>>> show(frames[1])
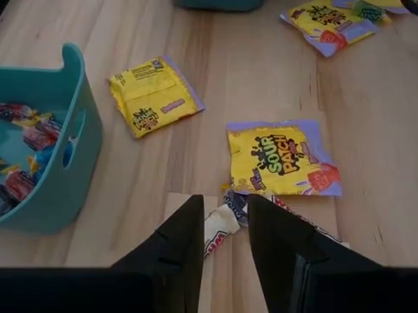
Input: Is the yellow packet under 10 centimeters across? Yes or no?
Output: yes
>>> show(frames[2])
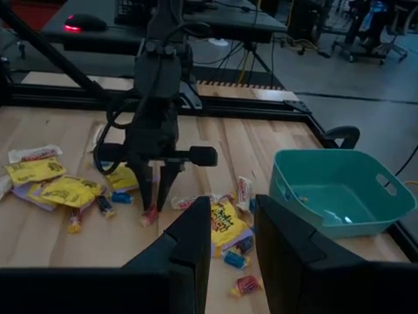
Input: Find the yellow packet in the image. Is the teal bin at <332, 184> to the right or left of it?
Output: right
